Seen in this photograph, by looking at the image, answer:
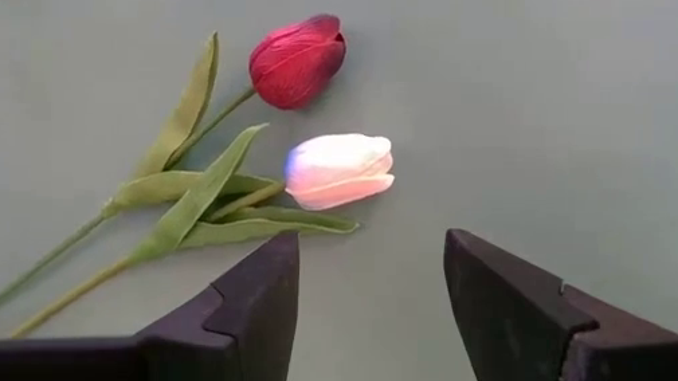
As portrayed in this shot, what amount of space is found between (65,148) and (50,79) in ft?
0.152

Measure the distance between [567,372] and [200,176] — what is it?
0.182m

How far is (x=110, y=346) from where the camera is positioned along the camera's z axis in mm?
35

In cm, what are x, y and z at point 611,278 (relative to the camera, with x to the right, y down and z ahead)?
(10.6, 3.4, 17.0)

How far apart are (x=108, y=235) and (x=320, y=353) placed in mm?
140

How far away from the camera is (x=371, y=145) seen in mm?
177

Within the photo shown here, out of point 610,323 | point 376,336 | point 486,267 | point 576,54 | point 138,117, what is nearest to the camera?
point 610,323

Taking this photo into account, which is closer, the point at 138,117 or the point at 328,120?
the point at 328,120

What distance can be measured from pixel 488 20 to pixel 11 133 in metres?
0.293

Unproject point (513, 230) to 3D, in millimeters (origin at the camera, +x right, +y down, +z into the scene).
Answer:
(73, 16, 182)

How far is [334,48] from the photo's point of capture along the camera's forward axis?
0.189 metres

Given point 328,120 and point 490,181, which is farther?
point 328,120

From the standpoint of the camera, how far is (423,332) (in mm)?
193

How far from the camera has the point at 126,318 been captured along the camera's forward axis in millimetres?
244

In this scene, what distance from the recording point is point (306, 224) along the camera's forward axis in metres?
0.204

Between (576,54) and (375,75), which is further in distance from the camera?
(375,75)

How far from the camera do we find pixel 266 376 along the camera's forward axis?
0.241 feet

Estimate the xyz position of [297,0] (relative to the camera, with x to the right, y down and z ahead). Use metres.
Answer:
(-0.021, -0.097, 0.217)

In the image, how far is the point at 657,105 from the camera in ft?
0.547

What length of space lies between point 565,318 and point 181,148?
197 mm

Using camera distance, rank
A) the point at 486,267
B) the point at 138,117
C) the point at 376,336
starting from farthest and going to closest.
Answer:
the point at 138,117, the point at 376,336, the point at 486,267

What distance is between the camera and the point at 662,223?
6.50 inches
